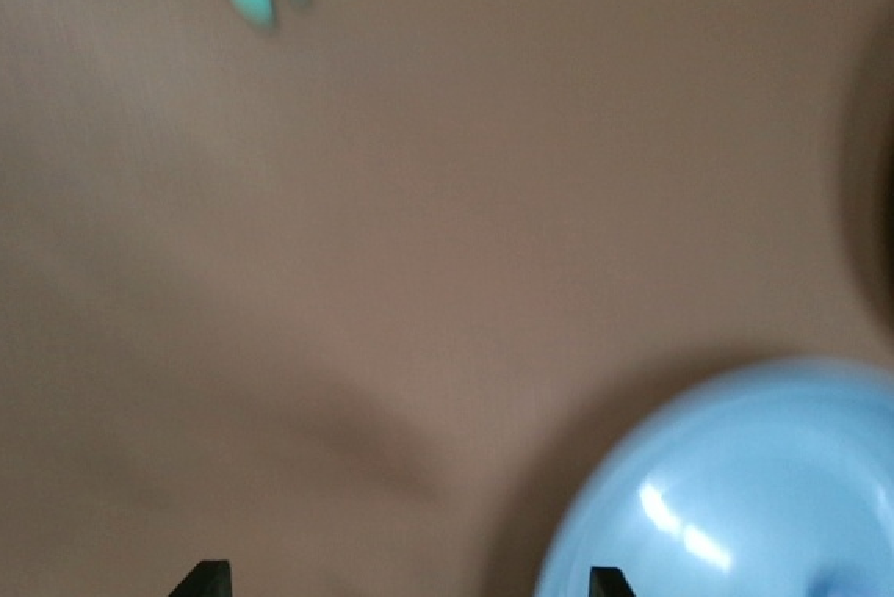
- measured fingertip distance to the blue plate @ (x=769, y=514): 15 centimetres.
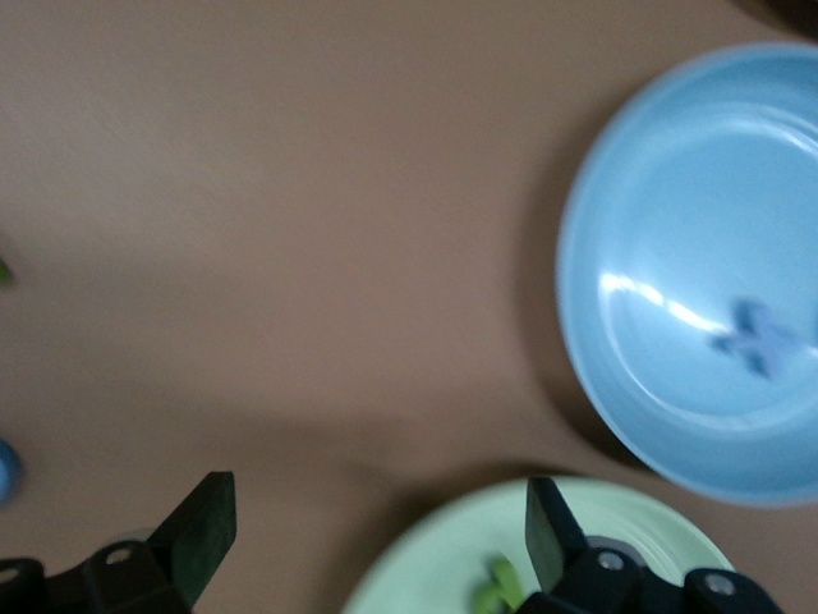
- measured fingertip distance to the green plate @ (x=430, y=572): 8 centimetres.
